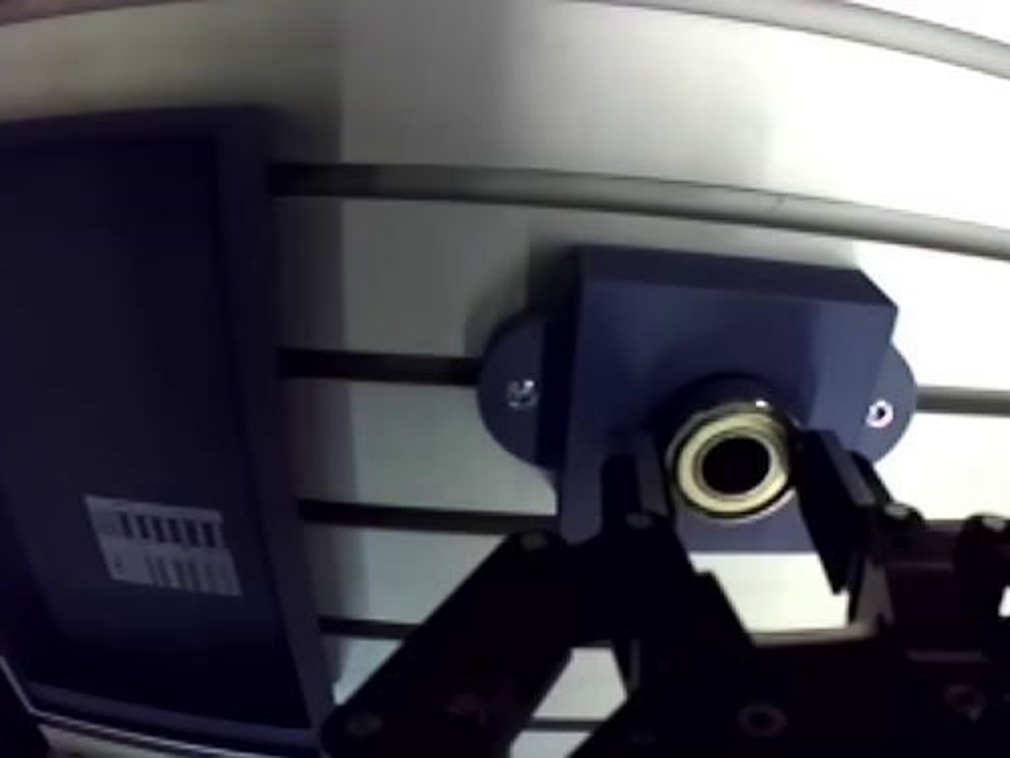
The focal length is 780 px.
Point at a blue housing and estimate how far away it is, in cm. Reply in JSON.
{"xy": [726, 331], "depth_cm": 17.3}
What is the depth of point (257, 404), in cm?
18.8
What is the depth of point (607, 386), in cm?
17.5
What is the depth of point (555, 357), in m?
0.183
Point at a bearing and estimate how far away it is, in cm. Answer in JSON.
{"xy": [740, 460], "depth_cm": 17.8}
